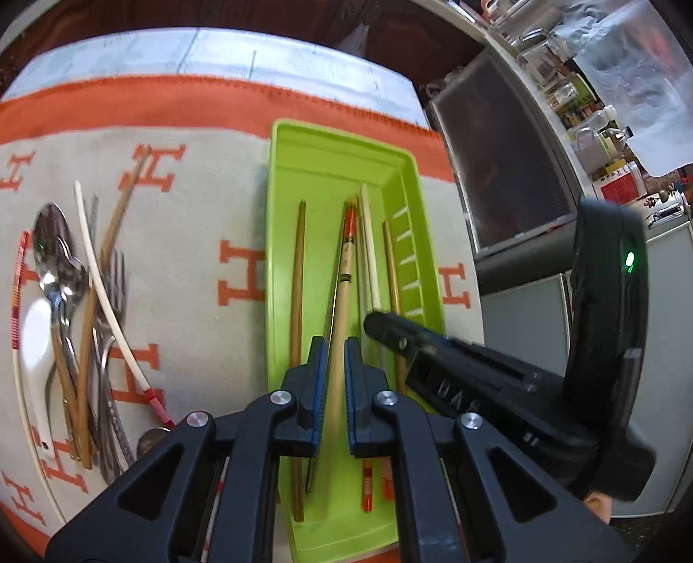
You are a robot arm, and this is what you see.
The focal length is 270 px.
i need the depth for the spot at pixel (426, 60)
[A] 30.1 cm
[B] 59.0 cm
B
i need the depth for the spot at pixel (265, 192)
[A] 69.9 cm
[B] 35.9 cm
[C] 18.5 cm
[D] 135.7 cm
C
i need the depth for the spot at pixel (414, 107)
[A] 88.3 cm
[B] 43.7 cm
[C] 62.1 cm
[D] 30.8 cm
D
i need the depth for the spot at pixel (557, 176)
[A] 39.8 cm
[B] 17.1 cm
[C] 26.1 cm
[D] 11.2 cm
A
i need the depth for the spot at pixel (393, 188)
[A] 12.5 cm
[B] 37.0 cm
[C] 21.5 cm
C
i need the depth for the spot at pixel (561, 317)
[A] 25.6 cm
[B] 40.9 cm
B
